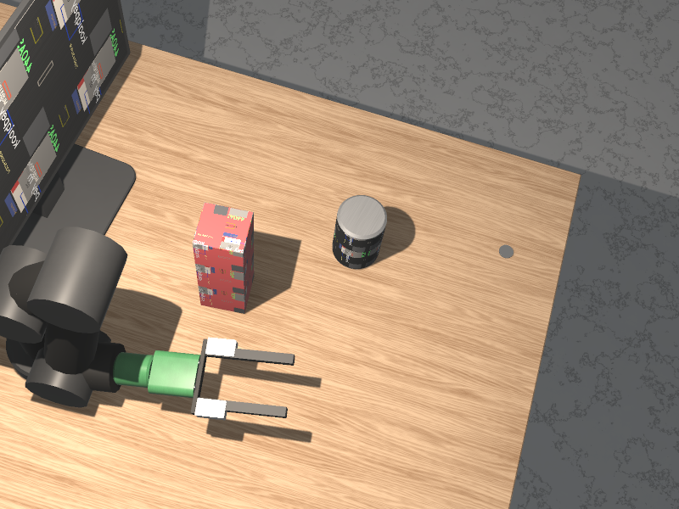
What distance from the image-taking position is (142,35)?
8.996 feet

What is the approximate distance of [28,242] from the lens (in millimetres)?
1427

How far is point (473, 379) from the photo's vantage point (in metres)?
1.396

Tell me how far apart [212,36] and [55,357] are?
172.8cm

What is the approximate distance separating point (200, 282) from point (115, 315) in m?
0.154

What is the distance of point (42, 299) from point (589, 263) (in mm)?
1785

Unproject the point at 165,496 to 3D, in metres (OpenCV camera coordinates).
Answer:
(-0.238, 0.331, 1.287)

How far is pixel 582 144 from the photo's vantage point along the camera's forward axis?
2.694 meters

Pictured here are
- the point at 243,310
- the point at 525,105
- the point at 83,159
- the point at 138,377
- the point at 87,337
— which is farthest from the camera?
the point at 525,105

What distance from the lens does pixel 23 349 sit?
52.20 inches

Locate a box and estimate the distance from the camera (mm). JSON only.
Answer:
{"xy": [224, 257], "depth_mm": 1250}

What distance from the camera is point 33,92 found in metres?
1.231

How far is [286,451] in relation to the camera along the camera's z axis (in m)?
1.327

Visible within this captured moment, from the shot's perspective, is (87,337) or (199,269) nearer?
(87,337)

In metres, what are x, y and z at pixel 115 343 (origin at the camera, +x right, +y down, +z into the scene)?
(-0.305, 0.122, 1.285)

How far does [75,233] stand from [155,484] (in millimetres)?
403

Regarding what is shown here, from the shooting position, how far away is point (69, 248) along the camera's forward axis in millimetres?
1074

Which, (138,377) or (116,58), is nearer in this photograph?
(138,377)
